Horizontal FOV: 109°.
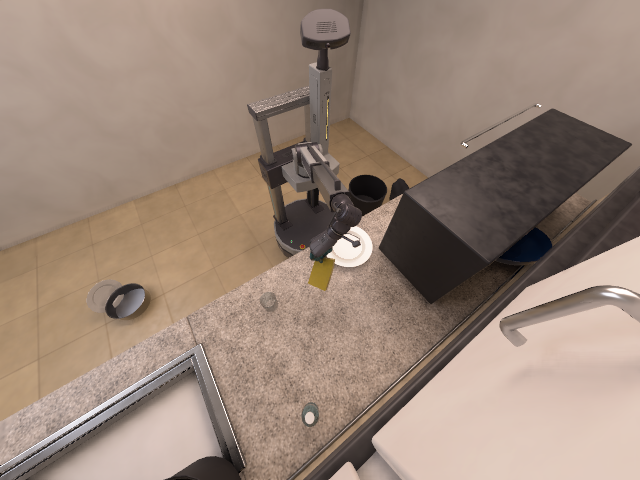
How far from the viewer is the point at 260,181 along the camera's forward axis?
2.703m

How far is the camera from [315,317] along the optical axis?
3.261 ft

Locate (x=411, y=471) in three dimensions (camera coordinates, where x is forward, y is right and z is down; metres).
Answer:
(0.265, 0.107, 0.271)

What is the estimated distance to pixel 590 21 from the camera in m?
1.321

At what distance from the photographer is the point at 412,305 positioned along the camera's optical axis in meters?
1.028

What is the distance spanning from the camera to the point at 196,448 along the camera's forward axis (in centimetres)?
80.5

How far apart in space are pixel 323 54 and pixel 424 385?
1372mm

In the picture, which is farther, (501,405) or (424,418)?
(424,418)

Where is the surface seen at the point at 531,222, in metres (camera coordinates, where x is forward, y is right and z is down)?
(0.761, 0.712, -0.059)

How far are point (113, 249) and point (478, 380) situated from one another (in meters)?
2.900

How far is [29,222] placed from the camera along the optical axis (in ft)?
6.988

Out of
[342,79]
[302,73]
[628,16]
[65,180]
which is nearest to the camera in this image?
[628,16]

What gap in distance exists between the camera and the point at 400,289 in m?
1.068

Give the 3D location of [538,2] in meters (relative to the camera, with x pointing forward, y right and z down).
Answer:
(1.446, 1.398, -1.519)

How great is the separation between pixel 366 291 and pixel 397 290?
0.483 feet

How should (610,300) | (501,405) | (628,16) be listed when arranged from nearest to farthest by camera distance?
(610,300) → (501,405) → (628,16)

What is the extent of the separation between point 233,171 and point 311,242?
2.361m

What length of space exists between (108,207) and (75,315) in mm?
1158

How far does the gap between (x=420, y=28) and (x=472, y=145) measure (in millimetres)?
1173

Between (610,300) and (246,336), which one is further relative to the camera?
(246,336)

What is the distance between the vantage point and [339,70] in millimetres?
2814

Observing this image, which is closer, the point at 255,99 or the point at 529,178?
the point at 529,178

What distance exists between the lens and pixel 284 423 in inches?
31.44
